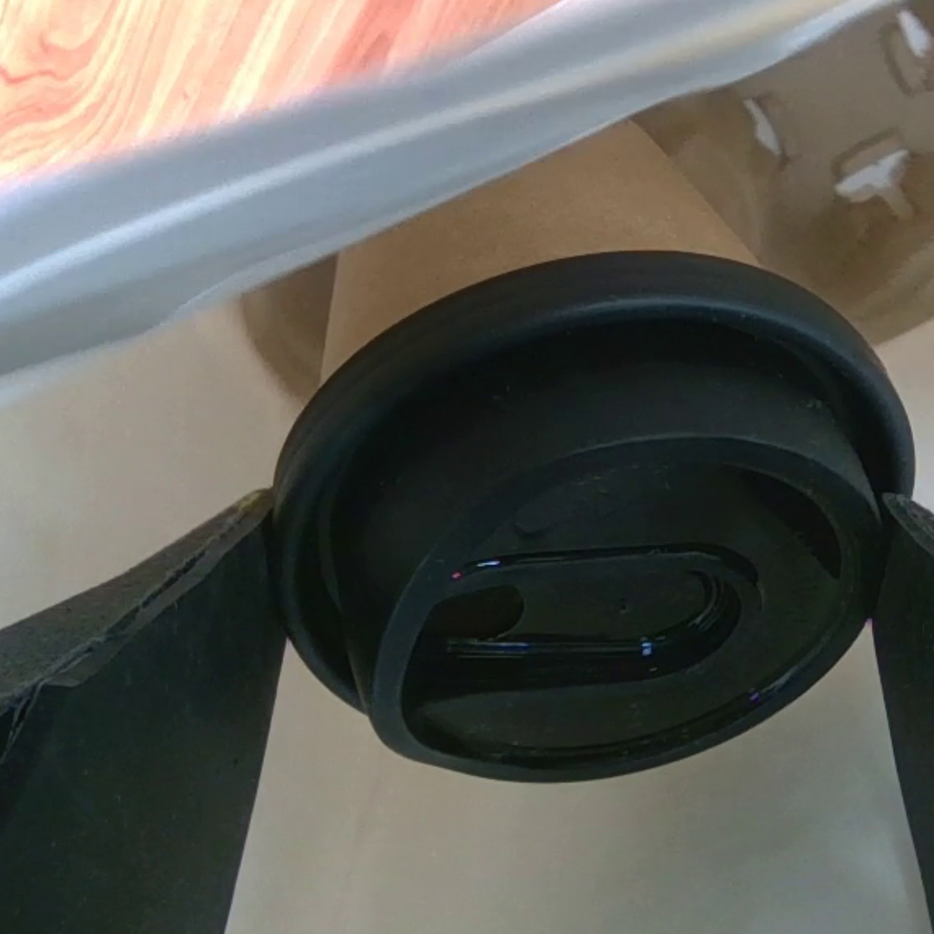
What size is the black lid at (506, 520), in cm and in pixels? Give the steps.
True size: about 7.1 cm
Opposite edges: (282, 534), (876, 499)
Size in pixels = sqrt((876 - 282)^2 + (534 - 499)^2) = 595 px
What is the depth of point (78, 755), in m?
0.084
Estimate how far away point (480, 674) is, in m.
0.134
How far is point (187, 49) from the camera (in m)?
0.328
